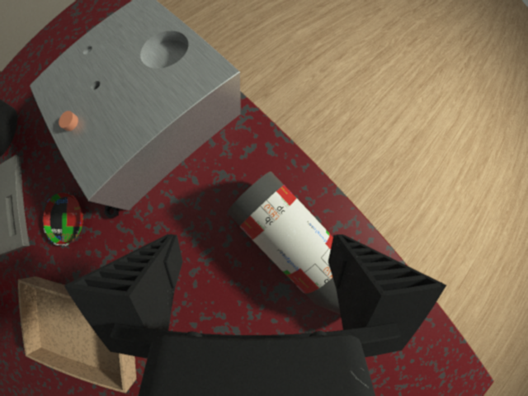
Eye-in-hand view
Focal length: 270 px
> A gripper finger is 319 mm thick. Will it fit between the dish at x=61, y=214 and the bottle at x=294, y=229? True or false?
false
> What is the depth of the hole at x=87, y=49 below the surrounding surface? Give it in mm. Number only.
4
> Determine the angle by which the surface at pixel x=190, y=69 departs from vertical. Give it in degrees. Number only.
90
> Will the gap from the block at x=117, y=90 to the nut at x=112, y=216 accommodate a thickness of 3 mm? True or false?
true
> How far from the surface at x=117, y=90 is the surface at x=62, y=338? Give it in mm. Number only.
257
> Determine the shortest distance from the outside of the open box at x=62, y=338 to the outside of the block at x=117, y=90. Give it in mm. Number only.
85
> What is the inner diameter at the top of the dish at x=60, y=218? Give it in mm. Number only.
52
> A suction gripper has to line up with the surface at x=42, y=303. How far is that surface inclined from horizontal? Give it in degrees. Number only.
0
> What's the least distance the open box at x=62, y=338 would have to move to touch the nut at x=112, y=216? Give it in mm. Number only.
75
